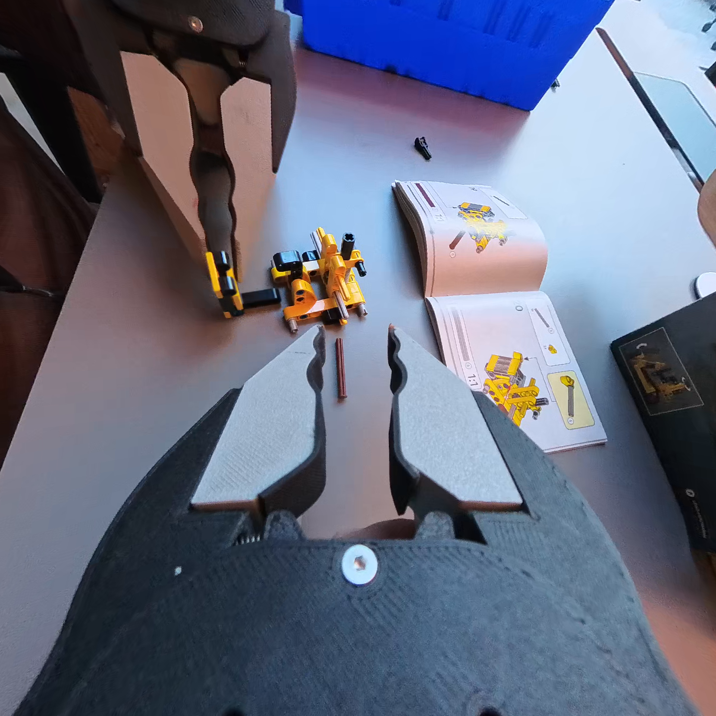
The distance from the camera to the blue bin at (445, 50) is 12 inches.
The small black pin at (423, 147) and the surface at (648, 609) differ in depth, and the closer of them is the surface at (648, 609).
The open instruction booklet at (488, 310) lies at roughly 9 inches from the camera.
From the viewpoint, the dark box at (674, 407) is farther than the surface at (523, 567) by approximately 6 inches.
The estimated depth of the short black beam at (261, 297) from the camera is 8 inches.
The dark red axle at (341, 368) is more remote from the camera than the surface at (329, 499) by 1 inch.
